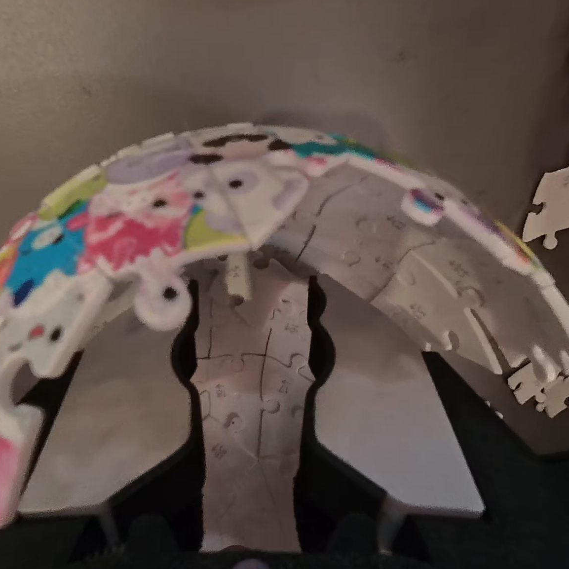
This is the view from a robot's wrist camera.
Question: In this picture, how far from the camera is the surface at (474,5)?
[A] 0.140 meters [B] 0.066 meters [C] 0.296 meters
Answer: [A]

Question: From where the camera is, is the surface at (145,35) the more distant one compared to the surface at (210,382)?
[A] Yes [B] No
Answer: [B]

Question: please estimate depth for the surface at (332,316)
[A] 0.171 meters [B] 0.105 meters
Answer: [B]

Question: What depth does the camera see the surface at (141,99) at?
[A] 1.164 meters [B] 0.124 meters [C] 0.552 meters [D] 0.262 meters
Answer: [B]

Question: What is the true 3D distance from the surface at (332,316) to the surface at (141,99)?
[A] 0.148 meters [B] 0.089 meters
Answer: [B]

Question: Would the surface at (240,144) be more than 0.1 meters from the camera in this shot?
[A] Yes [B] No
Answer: [B]

